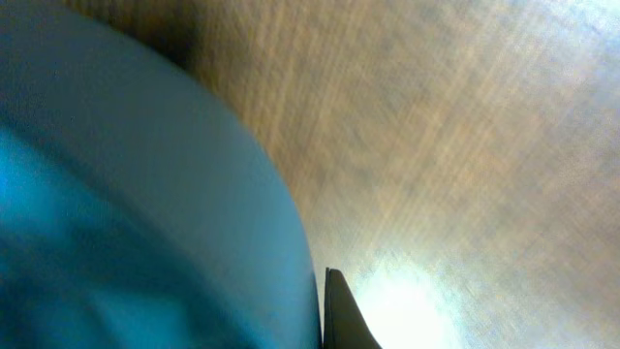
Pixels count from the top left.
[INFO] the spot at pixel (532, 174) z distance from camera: 90 mm
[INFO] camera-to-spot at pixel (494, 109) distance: 83 mm
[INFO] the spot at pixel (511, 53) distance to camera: 76 mm
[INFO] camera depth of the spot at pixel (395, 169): 96 mm
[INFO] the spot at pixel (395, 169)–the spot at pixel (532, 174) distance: 39 mm
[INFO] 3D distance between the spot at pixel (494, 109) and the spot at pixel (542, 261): 60 mm
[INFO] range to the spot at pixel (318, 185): 102 mm
